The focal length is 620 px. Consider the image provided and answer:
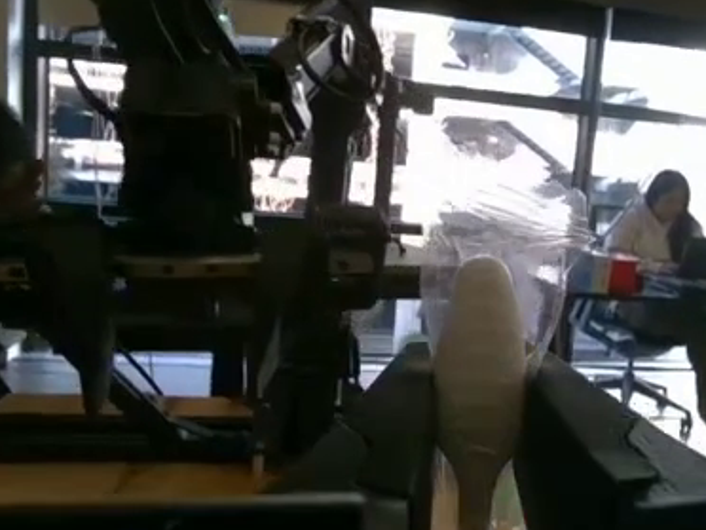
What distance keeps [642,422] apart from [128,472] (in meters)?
0.603

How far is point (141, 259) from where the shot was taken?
0.292 metres

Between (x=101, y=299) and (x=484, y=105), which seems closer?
(x=101, y=299)

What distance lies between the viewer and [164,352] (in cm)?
94.4

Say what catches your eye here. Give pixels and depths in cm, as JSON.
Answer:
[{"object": "person", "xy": [670, 219], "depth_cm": 277.3}, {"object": "red cup", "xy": [621, 274], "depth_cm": 213.4}, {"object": "wrapped toothbrush", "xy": [477, 373], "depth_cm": 8.5}]

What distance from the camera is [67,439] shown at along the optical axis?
2.039 ft

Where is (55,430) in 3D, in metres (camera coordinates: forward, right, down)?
(0.640, -0.292, 0.164)

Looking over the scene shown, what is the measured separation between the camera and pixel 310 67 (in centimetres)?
52.8

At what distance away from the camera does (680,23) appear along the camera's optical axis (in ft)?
11.244

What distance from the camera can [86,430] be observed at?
0.640 metres

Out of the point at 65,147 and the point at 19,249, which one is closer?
the point at 19,249

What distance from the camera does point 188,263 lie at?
0.968ft

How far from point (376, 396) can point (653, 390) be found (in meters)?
3.368

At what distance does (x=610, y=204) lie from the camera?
138.20 inches

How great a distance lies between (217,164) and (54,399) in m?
0.551

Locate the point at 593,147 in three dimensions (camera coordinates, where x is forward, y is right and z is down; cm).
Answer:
(350.6, 143.3, -70.2)

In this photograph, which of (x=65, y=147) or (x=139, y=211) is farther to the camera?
(x=65, y=147)

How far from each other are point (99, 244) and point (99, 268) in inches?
0.46
